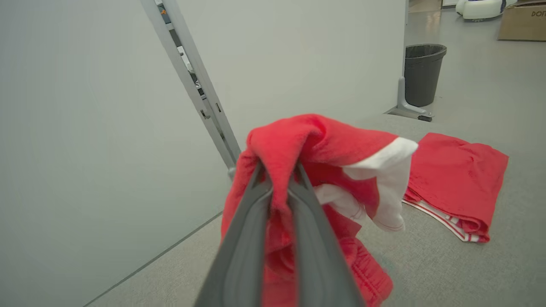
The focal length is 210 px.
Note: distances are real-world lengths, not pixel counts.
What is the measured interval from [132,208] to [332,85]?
92.3cm

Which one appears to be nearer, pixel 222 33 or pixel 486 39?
pixel 222 33

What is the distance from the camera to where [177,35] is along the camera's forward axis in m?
0.593

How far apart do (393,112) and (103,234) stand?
4.873 ft

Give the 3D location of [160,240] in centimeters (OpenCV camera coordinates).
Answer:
(-42.0, 35.7, 77.4)

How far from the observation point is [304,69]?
840 mm

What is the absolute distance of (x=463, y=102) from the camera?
1143 mm

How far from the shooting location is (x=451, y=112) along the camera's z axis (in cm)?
111.2

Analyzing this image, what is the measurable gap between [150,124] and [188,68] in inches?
8.16

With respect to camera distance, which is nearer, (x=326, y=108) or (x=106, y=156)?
(x=106, y=156)

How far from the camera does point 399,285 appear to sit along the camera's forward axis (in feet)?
0.906

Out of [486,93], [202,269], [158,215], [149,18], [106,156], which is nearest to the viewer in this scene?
[202,269]

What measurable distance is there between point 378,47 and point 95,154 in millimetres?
1202

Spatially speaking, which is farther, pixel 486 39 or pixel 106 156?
pixel 486 39

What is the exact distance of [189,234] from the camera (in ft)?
2.726

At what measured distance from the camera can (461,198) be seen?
331 mm

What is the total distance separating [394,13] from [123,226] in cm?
143.3

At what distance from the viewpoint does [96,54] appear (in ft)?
1.664

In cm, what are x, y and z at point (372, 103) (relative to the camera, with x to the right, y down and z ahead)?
(54.6, -22.9, 112.8)

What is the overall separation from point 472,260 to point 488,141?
320 mm

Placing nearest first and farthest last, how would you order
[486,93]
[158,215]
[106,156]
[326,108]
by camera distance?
[106,156] → [158,215] → [326,108] → [486,93]

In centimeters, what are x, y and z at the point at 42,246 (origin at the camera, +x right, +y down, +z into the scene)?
(-67.9, 30.0, 57.3)

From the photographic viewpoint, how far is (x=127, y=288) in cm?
38.2
